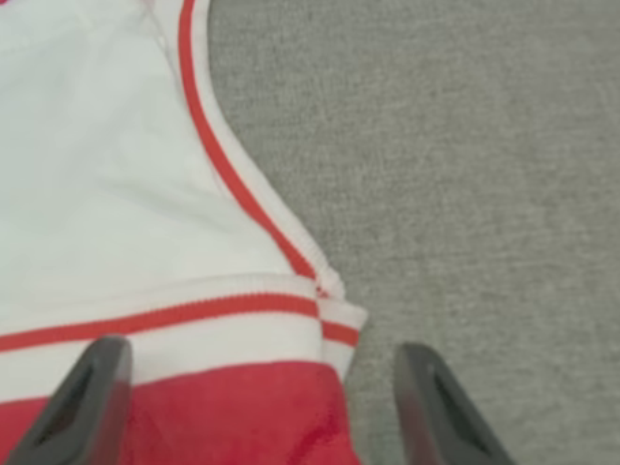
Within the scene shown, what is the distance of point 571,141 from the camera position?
0.158 metres

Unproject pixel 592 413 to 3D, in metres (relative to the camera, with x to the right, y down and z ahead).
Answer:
(0.052, 0.033, 0.121)

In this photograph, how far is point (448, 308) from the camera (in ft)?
0.438

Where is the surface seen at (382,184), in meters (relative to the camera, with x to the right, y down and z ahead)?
(0.016, -0.010, 0.152)

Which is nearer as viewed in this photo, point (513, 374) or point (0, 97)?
point (513, 374)

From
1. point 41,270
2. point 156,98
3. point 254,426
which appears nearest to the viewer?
point 254,426

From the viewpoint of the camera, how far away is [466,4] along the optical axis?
187 mm

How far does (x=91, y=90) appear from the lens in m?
0.162

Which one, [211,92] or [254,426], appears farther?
[211,92]

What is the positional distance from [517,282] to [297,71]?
0.251 feet

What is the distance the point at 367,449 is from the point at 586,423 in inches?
1.59

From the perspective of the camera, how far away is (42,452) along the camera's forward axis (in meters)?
0.076

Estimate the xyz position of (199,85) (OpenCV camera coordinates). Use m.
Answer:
(-0.027, -0.036, 0.167)

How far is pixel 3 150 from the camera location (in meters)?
0.152

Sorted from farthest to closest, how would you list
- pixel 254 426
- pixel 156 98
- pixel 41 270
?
pixel 156 98 → pixel 41 270 → pixel 254 426

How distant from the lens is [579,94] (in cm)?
16.7

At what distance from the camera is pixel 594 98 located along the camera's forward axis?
166mm

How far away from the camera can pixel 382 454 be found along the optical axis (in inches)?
4.59

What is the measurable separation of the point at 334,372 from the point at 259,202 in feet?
0.145

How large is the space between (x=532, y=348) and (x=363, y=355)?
32mm
